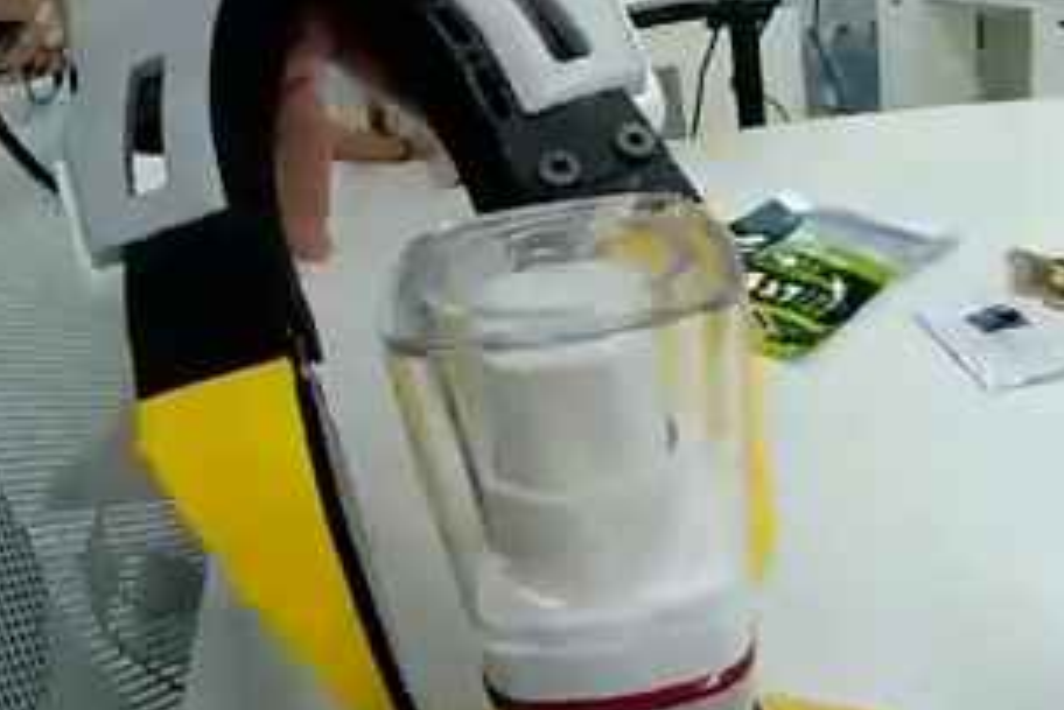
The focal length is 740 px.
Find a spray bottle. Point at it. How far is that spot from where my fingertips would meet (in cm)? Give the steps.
Where the fingertips would meet: pixel (704, 687), depth: about 12.8 cm
Spray bottle: pixel (568, 341), depth: about 5.9 cm
Ahead = object depth - fingertip depth = 5.9 - 12.8 = -6.9 cm
Right of the fingertips: about -1.7 cm
Down from the fingertips: about -5.9 cm
Total distance = sqrt(ahead^2 + right^2 + down^2) = sqrt((-6.9)^2 + (-1.7)^2 + (-5.9)^2) = 9.2 cm
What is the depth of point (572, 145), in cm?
9.7
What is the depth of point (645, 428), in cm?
6.3
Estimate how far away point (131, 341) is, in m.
0.073
